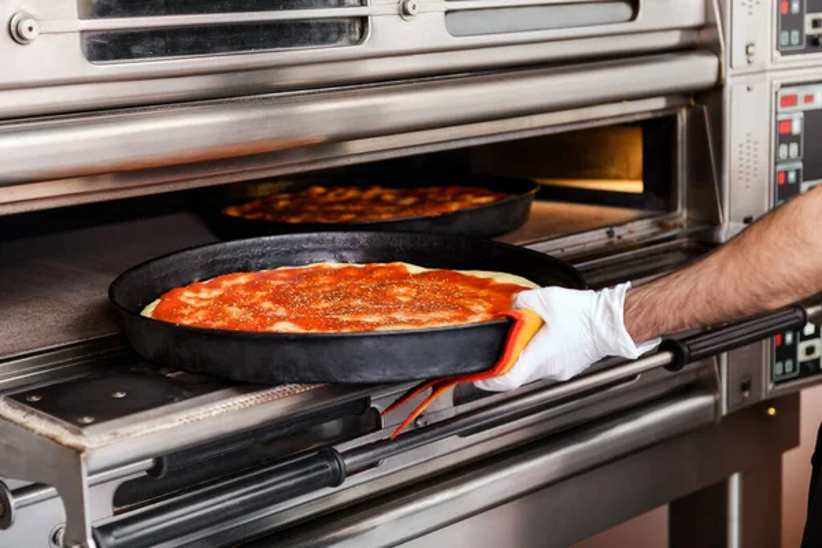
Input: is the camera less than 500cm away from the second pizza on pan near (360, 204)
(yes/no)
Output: yes
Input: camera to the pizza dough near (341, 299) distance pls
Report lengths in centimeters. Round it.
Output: 164cm
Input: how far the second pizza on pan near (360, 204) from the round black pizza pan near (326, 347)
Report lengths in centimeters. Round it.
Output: 71cm
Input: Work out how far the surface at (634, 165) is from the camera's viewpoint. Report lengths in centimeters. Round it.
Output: 207cm
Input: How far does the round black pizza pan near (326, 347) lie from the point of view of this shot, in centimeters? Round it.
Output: 140cm
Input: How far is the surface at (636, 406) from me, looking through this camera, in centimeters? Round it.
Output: 198cm
